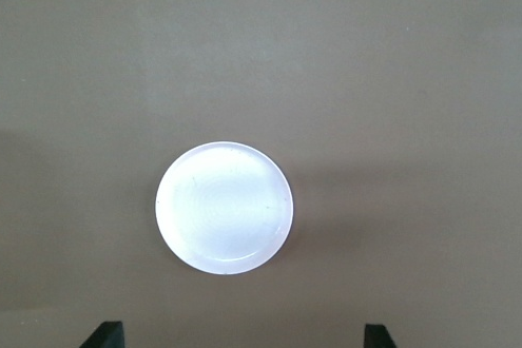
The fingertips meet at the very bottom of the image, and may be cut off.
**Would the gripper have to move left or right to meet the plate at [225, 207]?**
left

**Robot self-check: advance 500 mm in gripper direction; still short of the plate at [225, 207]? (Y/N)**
N

